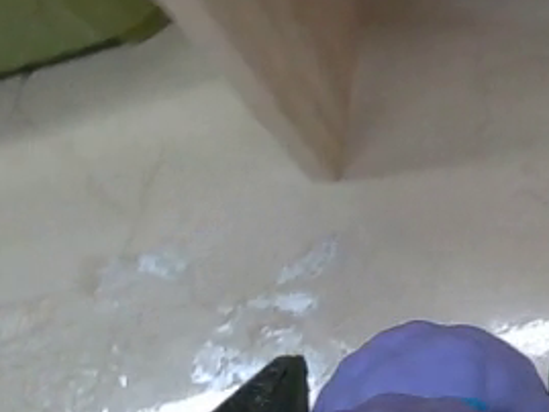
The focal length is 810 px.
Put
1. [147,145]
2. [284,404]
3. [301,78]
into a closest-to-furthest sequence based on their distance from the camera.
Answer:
[284,404], [301,78], [147,145]

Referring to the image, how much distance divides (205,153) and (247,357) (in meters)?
0.105

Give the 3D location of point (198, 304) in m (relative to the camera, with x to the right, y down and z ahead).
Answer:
(-0.035, 0.048, 0.397)

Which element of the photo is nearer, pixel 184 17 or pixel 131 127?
pixel 184 17

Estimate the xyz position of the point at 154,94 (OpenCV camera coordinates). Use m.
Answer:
(-0.059, -0.056, 0.435)

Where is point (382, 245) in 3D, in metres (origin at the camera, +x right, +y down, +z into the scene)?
(0.051, 0.019, 0.378)

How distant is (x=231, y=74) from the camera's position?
0.916 ft

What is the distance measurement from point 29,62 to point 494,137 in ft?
0.770

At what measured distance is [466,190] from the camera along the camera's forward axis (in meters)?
0.374

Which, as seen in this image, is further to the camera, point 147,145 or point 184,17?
point 147,145

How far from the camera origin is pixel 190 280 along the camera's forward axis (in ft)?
1.319

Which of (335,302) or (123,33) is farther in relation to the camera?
(123,33)

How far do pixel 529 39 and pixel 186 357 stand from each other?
0.226 m

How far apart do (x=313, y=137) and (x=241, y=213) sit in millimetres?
73

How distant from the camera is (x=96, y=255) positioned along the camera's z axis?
420 millimetres

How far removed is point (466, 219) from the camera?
370mm

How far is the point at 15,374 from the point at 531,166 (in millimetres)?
269

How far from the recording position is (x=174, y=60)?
437mm

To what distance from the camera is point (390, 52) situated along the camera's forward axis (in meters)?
0.404

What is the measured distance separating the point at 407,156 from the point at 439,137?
0.018m

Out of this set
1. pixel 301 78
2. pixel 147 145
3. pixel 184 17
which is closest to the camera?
pixel 184 17

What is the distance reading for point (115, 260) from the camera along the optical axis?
0.417 metres

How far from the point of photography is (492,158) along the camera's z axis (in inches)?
14.73
